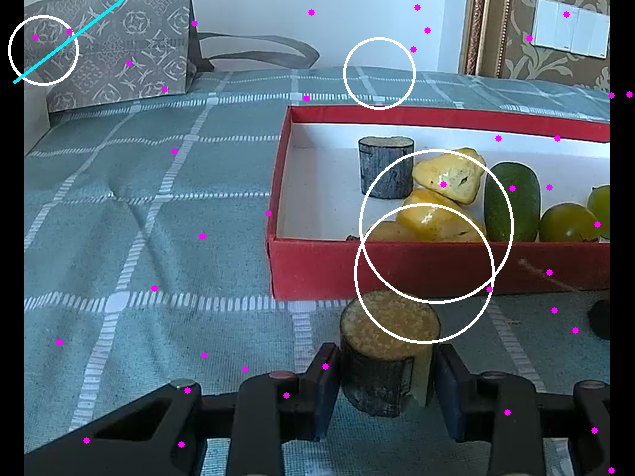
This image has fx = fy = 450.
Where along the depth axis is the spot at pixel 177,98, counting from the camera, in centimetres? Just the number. 46.4
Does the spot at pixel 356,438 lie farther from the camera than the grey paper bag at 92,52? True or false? false
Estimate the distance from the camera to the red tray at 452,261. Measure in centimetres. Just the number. 18.6
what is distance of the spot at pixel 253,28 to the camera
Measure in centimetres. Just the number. 71.6
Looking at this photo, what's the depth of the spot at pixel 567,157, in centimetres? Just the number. 34.4
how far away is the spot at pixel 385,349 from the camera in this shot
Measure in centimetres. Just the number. 12.8
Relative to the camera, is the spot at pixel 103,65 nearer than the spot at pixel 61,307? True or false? false
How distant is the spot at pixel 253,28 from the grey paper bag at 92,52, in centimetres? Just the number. 35.4
